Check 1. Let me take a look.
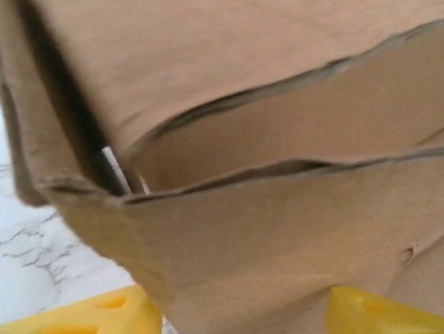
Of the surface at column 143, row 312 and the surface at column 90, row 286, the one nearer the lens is the surface at column 143, row 312.
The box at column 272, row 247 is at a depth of 64 millimeters.
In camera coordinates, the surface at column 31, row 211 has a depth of 216 millimeters.
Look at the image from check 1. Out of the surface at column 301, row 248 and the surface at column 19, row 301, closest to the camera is the surface at column 301, row 248.
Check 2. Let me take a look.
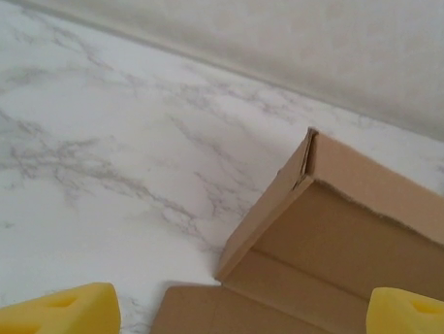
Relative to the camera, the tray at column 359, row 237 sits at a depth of 316 millimeters.
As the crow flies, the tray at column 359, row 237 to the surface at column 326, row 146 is 101 millimeters.
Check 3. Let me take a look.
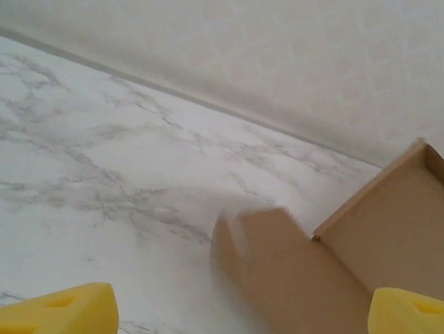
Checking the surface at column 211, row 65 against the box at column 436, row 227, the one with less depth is the box at column 436, row 227.
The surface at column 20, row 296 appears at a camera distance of 316 millimeters.
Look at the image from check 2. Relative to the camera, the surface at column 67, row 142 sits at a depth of 379 millimeters.
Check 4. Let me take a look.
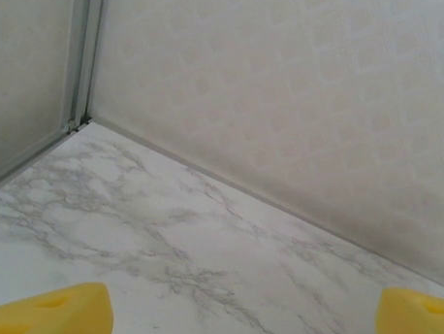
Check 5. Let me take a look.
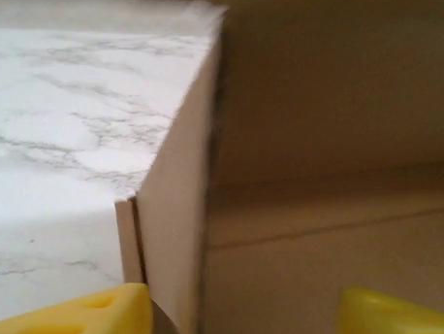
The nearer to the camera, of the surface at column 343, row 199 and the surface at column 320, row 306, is the surface at column 320, row 306.
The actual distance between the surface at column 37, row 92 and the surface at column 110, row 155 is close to 117 millimeters.
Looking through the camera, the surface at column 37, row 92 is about 358 millimeters away.
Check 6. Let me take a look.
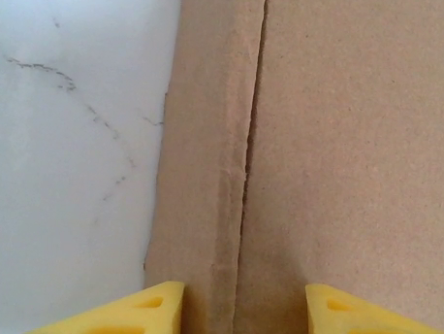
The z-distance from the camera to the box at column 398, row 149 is 132 millimeters.
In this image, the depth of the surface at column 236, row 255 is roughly 88 millimeters.
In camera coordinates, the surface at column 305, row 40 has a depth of 118 millimeters.
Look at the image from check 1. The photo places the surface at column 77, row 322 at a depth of 71 millimeters.
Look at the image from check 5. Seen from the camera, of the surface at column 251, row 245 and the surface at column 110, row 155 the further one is the surface at column 110, row 155.
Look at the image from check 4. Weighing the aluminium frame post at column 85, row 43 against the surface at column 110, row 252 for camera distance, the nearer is the surface at column 110, row 252.
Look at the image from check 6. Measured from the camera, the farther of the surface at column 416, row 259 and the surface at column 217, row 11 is the surface at column 416, row 259.
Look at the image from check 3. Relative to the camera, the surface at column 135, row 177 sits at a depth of 436 millimeters.
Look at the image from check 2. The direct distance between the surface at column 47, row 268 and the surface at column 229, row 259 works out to 148 millimeters.
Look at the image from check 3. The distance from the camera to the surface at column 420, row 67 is 496 millimeters.
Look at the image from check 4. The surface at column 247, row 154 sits 620 millimeters from the camera.
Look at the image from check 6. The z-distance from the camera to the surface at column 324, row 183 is 115 millimeters.
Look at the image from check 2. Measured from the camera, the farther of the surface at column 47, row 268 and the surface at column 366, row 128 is the surface at column 366, row 128.
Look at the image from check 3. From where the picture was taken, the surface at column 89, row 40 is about 555 millimeters away.
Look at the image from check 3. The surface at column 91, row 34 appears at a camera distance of 547 millimeters.
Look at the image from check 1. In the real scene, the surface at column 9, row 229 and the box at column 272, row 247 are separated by 194 millimeters, point to point.
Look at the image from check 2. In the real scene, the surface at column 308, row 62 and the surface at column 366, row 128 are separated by 134 millimeters, point to point.
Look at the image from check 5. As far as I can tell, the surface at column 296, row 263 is 236 millimeters from the camera.
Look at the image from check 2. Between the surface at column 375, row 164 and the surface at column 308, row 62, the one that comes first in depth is the surface at column 375, row 164.
